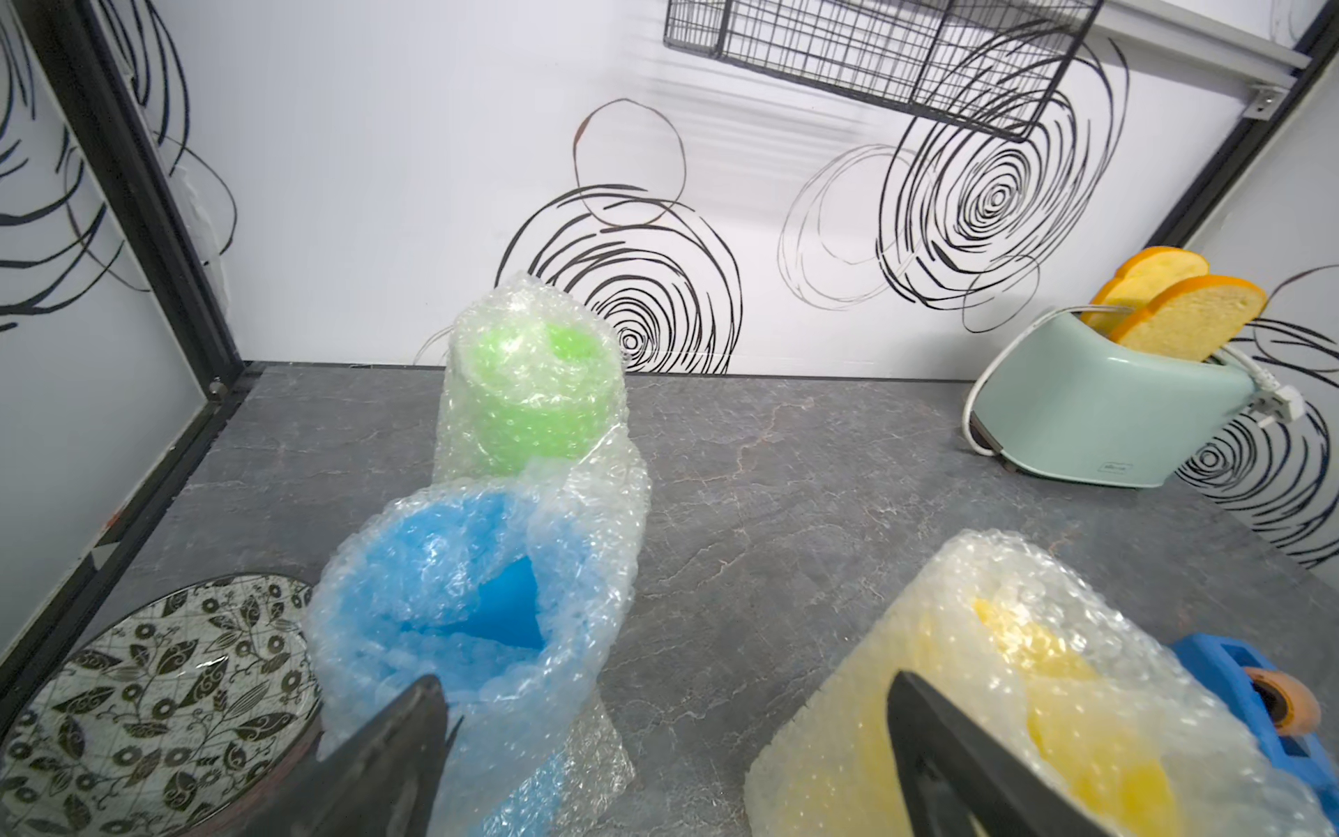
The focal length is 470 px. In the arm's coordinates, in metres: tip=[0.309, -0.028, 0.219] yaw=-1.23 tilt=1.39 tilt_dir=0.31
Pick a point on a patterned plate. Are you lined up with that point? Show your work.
Patterned plate: pixel (145, 689)
Spot straight below the gripper: below the picture
Gap right in the picture ≈ -0.222 m
Gap up in the picture ≈ 0.062 m
Picture right, in the arm's axes = (cos(yaw), sin(yaw)) = (cos(-1.23), sin(-1.23)) = (0.334, -0.942)
Picture up, in the arm's axes = (-sin(yaw), cos(yaw)) = (0.942, 0.334)
Move = gap right × picture right + gap up × picture up = -0.222 × (0.334, -0.942) + 0.062 × (0.942, 0.334) = (-0.016, 0.230) m
Goal = tip + move = (0.309, -0.028) + (-0.016, 0.230) = (0.293, 0.202) m
Length of the move = √((-0.016)² + 0.230²) = 0.231 m
Lined up (within 0.02 m)? 0.231 ≥ 0.02, so no
